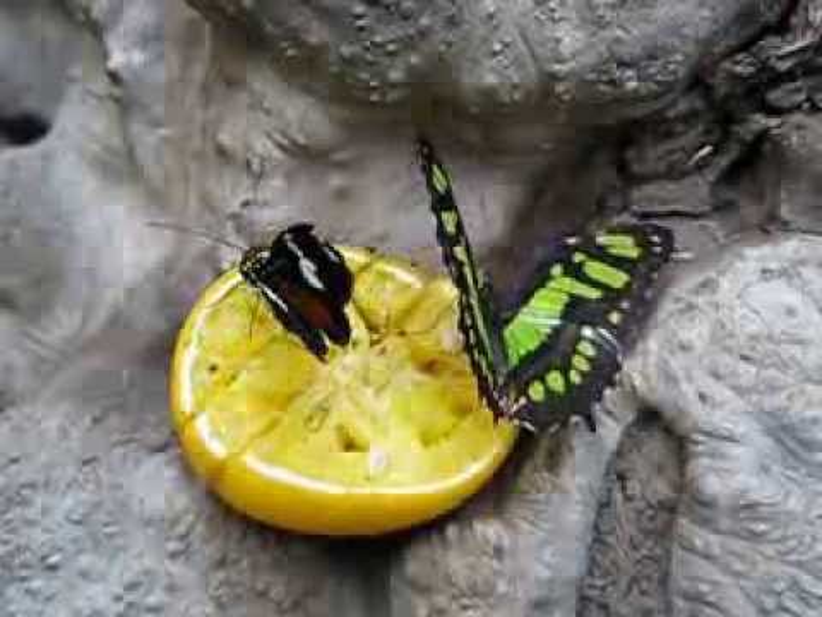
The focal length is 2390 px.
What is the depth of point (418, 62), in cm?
51.7
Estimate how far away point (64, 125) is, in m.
0.579
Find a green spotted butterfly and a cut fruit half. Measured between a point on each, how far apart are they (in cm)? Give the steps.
Green spotted butterfly: pixel (548, 314), depth ≈ 51.0 cm
Cut fruit half: pixel (334, 407), depth ≈ 51.6 cm
Offset in the image plane ≈ 5.0 cm
Depth offset = 51.6 - 51.0 = 0.6 cm
Distance = √(offset in the image plane² + depth offset²) = √(5.0² + 0.6²) = 5.0 cm
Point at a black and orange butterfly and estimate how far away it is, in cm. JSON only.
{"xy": [297, 283], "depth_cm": 51.7}
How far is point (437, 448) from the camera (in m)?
0.506
